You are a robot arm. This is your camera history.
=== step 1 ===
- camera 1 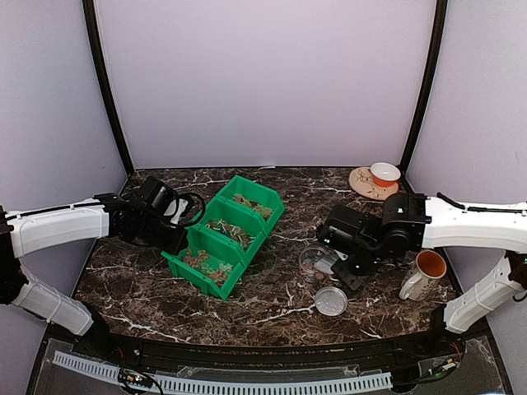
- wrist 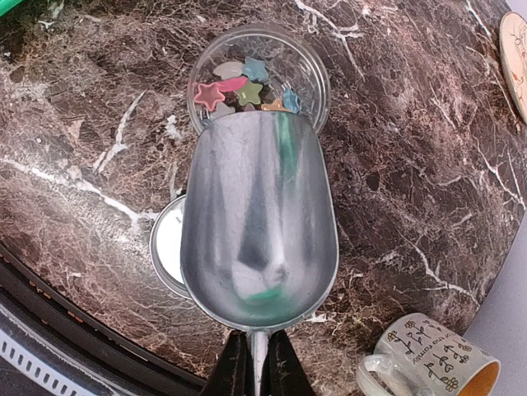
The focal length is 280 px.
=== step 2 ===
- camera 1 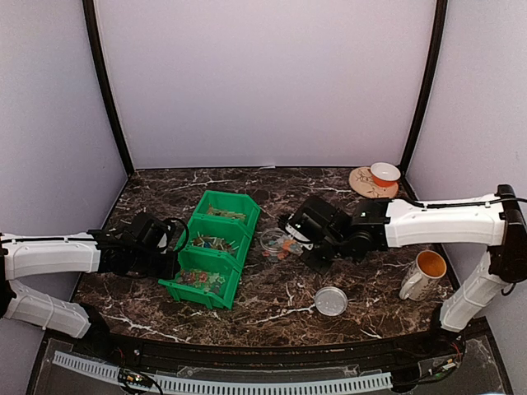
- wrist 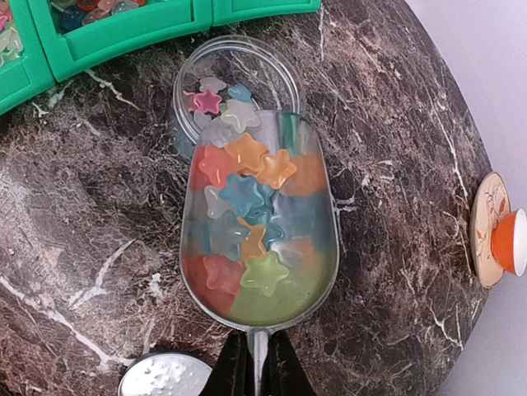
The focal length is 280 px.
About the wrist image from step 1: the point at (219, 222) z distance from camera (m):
0.097
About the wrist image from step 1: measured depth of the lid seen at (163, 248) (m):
0.206
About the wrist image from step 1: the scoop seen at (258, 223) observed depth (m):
0.094
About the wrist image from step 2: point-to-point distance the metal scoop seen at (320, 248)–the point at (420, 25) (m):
0.474
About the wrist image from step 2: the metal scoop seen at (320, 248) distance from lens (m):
0.099
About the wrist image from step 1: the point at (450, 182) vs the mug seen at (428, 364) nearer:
mug seen at (428, 364)
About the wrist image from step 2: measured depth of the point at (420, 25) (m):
0.357
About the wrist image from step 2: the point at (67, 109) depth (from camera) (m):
0.172
